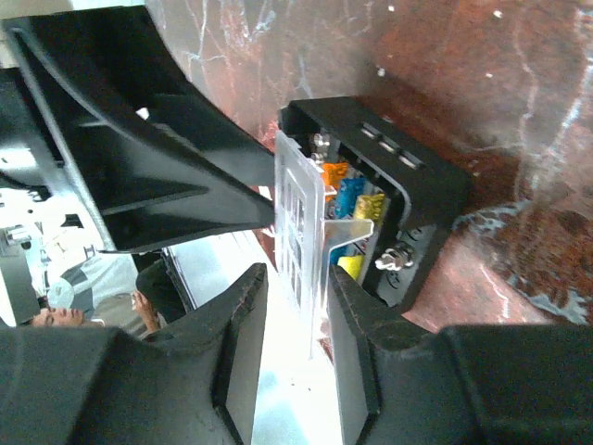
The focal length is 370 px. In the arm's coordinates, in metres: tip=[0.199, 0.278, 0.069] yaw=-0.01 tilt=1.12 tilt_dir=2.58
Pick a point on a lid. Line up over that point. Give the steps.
Lid: pixel (295, 199)
Where the gripper would land: (304, 264)
Error right in the picture ~ -0.014 m
Error up in the picture ~ 0.024 m
Picture right, in the arm's axes = (cos(yaw), sin(yaw)) = (cos(-0.01), sin(-0.01)) = (1.000, -0.010)
Picture up, in the arm's axes = (-sin(yaw), cos(yaw)) = (0.010, 1.000)
Move = error right * picture right + error up * picture up = -0.014 * (1.000, -0.010) + 0.024 * (0.010, 1.000) = (-0.014, 0.024) m
New position = tip + move = (0.199, 0.278) + (-0.014, 0.024) = (0.185, 0.302) m
Distance to move = sqrt((-0.014)**2 + 0.024**2) = 0.028 m
Already lined up (within 0.02 m)? 0.028 >= 0.02, so no
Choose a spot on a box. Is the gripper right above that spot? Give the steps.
Box: pixel (425, 186)
Where the gripper would land: (304, 264)
Error right in the picture ~ 0.032 m
Error up in the picture ~ 0.037 m
Picture right, in the arm's axes = (cos(yaw), sin(yaw)) = (cos(-0.01), sin(-0.01)) = (1.000, -0.010)
Picture up, in the arm's axes = (-sin(yaw), cos(yaw)) = (0.010, 1.000)
Move = error right * picture right + error up * picture up = 0.032 * (1.000, -0.010) + 0.037 * (0.010, 1.000) = (0.032, 0.037) m
New position = tip + move = (0.199, 0.278) + (0.032, 0.037) = (0.231, 0.315) m
Distance to move = sqrt(0.032**2 + 0.037**2) = 0.049 m
Lined up (within 0.02 m)? 0.049 >= 0.02, so no
